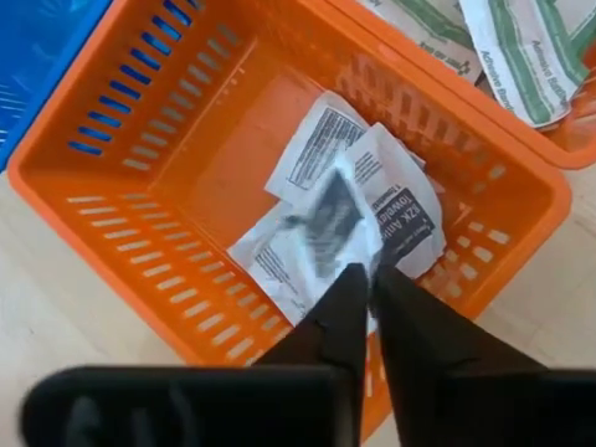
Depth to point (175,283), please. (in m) 0.152 metres.
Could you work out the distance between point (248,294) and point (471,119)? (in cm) 11.0 centimetres.
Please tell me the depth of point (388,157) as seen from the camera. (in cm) 15.3 centimetres.
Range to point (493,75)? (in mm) 133 millimetres.
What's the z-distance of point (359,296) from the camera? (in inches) 3.3 inches.
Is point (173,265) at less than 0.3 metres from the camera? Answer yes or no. Yes.
